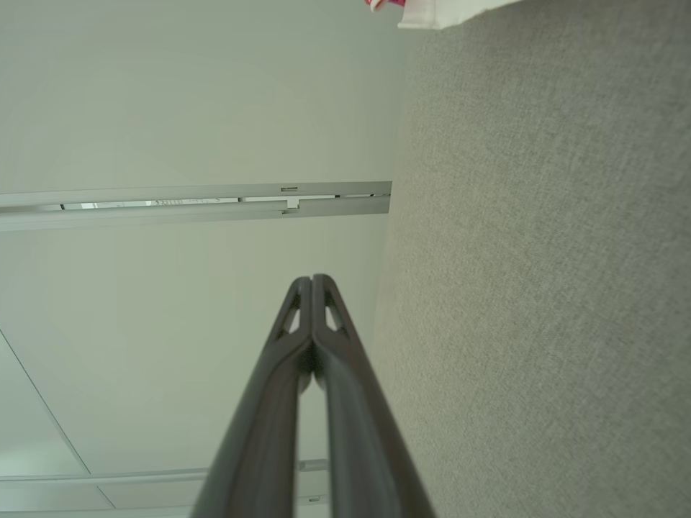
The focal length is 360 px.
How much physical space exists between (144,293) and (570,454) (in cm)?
78.8

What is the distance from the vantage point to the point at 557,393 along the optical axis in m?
0.181

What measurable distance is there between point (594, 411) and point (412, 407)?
0.230 m

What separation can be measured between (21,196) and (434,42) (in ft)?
2.453

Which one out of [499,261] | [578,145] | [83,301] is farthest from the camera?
[83,301]

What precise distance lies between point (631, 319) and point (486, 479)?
15.7 cm

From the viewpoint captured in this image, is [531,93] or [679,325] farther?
[531,93]

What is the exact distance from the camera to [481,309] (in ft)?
0.791

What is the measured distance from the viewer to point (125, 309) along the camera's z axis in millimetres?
748

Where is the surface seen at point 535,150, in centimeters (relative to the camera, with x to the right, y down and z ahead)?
(9.5, -5.5, 18.8)

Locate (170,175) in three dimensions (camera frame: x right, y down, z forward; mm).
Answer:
(-330, -160, 637)

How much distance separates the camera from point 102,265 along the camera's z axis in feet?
2.266

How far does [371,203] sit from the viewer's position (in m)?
0.753

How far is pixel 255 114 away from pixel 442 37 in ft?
1.369

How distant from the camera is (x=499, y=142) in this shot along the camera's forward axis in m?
0.217

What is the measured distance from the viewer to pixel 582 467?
0.169 meters

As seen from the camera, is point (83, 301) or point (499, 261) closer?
point (499, 261)

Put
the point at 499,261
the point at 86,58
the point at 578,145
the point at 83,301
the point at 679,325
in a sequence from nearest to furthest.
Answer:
the point at 679,325 < the point at 578,145 < the point at 499,261 < the point at 86,58 < the point at 83,301

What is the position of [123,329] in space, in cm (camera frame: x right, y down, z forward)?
(-51.9, 16.6, 77.1)

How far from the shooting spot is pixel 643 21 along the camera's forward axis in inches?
5.21

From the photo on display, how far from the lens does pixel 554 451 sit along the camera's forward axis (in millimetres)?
185

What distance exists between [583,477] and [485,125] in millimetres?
193
